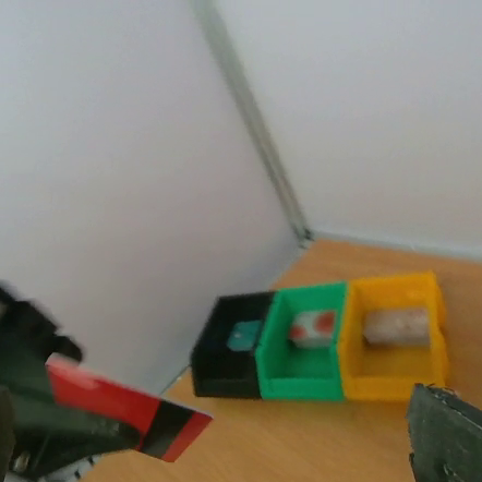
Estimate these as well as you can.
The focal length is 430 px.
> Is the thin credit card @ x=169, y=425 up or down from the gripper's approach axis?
down
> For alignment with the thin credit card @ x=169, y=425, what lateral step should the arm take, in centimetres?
left by 1.4
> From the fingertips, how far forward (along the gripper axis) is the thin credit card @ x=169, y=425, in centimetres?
3.9
